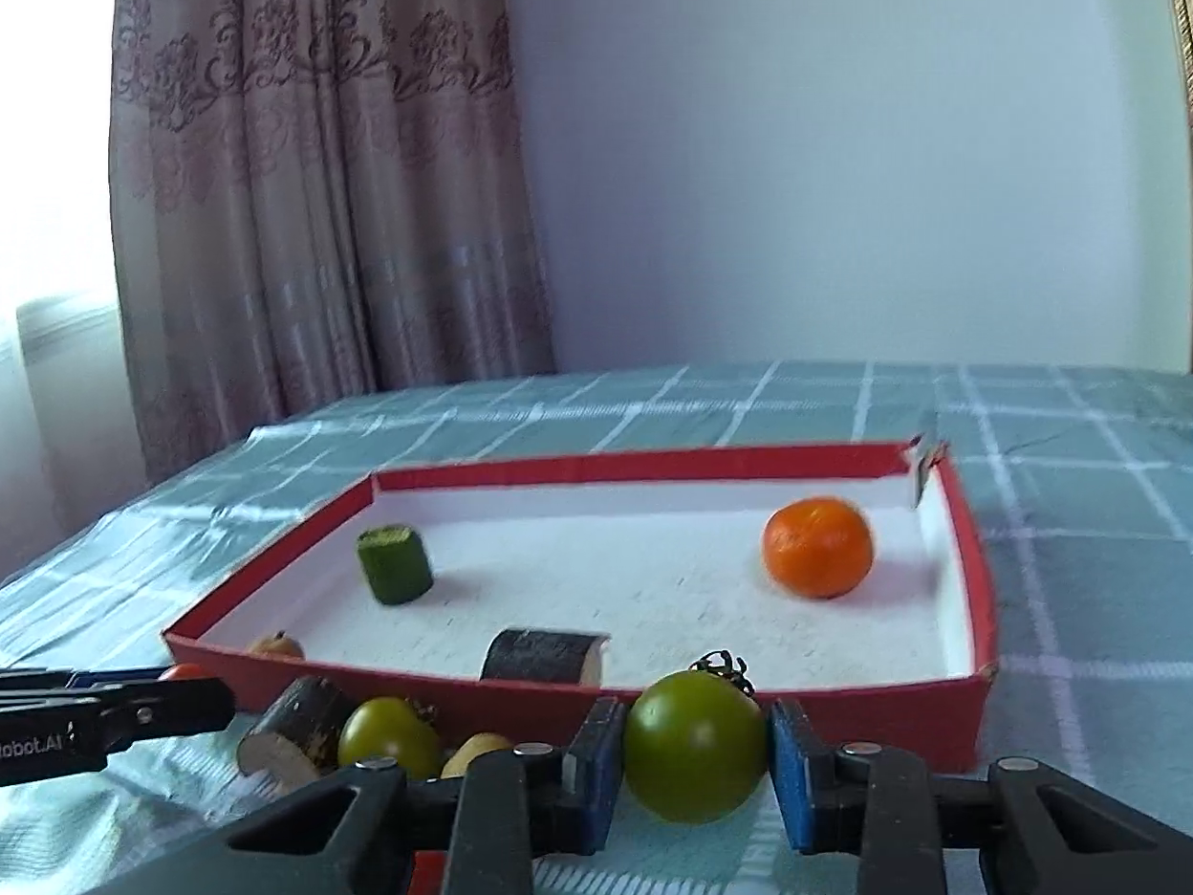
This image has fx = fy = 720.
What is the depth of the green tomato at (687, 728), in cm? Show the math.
Real size ≈ 2.8 cm
Edges: (665, 676), (723, 815)
Apparent size = √((723 − 665)² + (815 − 676)²) = 151 px
Depth = focal length × real size ÷ apparent size = 720 × 2.8 ÷ 151 = 13.4 cm
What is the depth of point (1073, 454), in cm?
40.7
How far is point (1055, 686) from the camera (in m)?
0.219
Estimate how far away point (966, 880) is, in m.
0.139
